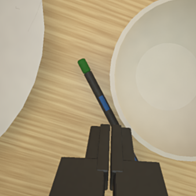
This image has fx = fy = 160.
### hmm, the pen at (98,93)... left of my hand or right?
left

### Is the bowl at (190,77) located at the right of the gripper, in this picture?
yes

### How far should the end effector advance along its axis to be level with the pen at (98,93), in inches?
1.5

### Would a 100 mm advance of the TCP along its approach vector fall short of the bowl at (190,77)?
no

